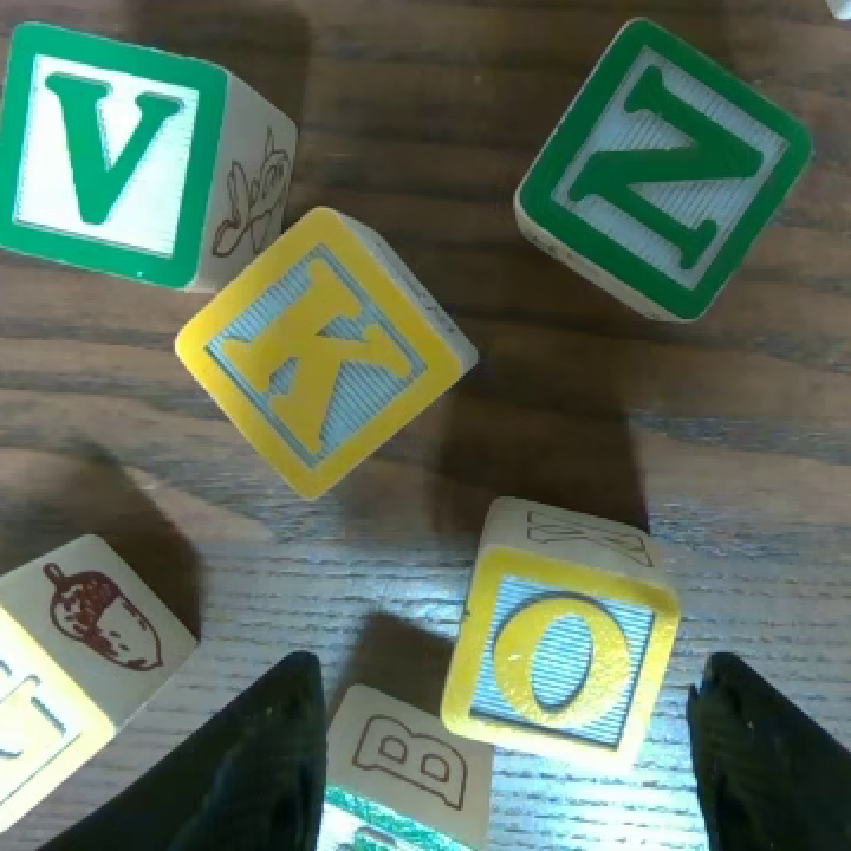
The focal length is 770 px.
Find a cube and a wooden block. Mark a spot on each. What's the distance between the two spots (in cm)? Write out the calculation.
Cube: at (573, 606), depth ≈ 10.9 cm
Wooden block: at (325, 351), depth ≈ 10.5 cm
Difference across the image ≈ 4.9 cm
Depth difference = 10.9 − 10.5 = 0.4 cm
Straight-line distance = √(difference across the image² + depth difference²) = √(4.9² + 0.4²) = 4.9 cm
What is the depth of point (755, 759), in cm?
7.3
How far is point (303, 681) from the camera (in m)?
0.086
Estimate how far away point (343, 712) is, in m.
0.134
